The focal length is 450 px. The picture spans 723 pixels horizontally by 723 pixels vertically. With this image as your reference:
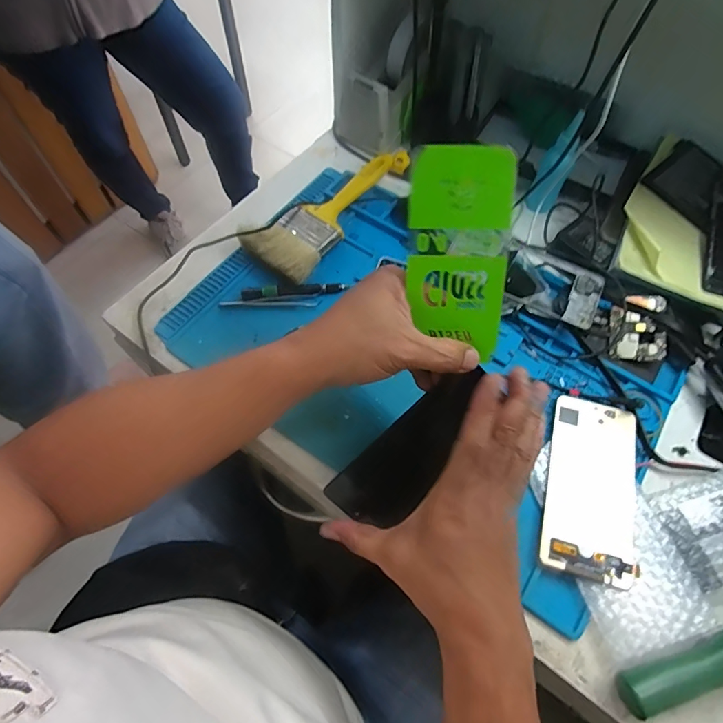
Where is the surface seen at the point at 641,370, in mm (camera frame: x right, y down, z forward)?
(284, 9, 456)

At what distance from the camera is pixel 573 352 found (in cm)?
46.7

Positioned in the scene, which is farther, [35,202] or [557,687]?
[35,202]

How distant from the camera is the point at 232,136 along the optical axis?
1.19m

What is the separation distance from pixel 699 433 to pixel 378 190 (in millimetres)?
433

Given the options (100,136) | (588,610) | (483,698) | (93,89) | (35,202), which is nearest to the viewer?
(483,698)

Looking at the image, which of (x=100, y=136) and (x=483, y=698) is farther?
(x=100, y=136)

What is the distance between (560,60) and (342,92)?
26.9cm

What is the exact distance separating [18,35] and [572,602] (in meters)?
1.35

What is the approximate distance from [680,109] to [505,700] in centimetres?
64.8

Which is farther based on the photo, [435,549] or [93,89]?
[93,89]

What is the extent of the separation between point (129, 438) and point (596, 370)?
429 mm

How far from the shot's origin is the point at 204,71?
1.06 metres

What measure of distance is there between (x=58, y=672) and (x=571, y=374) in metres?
0.46

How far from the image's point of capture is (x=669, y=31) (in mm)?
491

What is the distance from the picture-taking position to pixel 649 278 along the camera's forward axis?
0.46m

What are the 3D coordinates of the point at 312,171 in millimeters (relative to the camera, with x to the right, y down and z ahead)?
(-64, -247, 586)

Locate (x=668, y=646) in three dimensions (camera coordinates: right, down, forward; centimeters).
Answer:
(23.0, 21.4, 33.7)

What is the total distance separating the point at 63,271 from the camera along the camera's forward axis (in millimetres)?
1476

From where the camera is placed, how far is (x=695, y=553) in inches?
14.77

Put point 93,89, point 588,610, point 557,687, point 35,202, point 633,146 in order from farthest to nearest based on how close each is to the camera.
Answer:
point 35,202 > point 93,89 > point 633,146 > point 557,687 > point 588,610

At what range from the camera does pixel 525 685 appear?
29.1 centimetres

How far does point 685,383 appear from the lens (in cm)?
45.9
